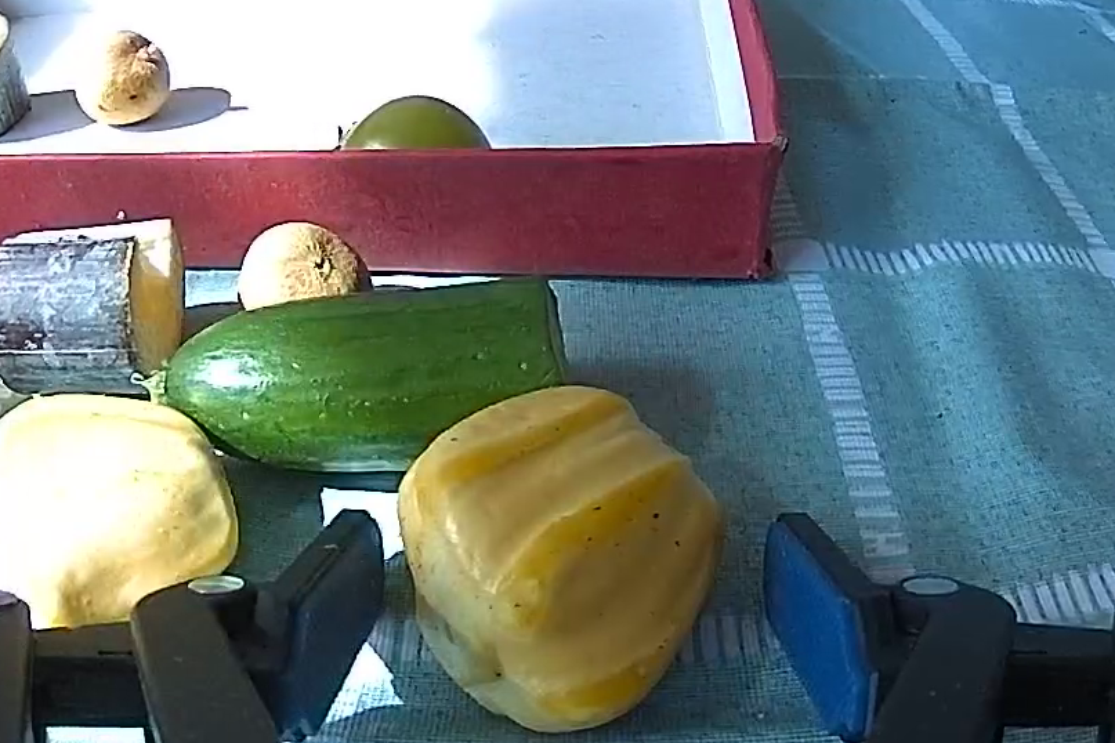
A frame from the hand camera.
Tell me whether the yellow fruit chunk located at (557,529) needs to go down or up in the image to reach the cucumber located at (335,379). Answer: up
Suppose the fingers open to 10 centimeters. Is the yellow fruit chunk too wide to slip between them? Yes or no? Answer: no
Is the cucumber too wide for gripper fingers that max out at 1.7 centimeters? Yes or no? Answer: yes
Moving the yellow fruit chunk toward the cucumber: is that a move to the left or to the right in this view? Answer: left
